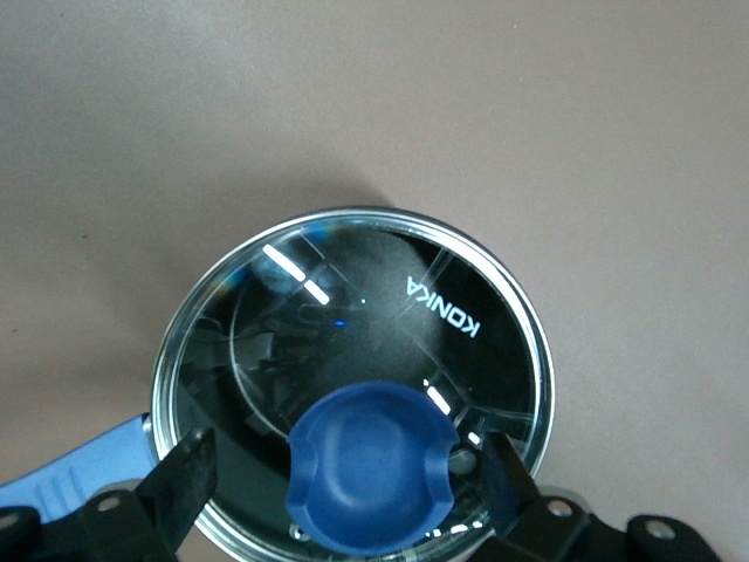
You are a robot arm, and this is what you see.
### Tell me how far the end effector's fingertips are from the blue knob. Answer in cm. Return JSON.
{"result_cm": 1.4}

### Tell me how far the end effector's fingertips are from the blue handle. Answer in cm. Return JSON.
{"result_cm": 12.2}

